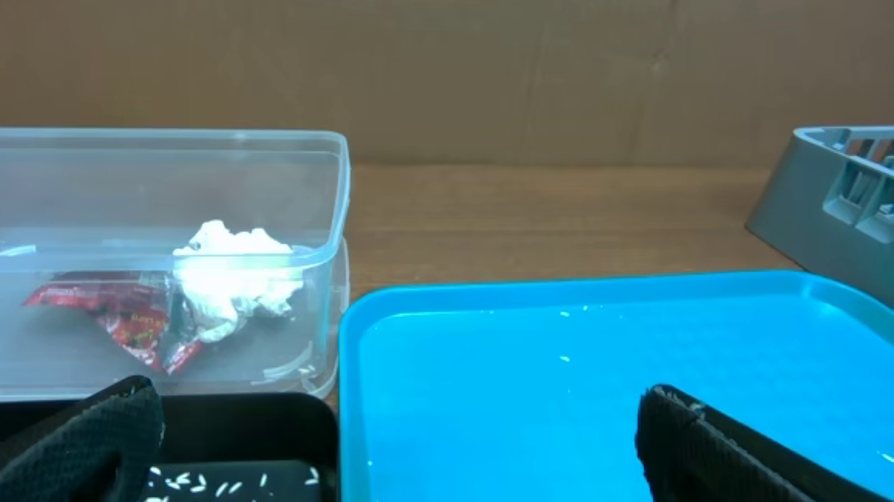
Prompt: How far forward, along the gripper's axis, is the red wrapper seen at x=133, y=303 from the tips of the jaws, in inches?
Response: 6.0 inches

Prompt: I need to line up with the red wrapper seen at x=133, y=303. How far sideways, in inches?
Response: Left by 5.7 inches

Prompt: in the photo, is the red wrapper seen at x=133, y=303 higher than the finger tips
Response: Yes

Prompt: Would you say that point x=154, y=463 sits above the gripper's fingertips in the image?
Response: No

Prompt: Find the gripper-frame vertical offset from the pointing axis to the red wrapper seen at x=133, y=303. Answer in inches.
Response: Down by 3.3 inches

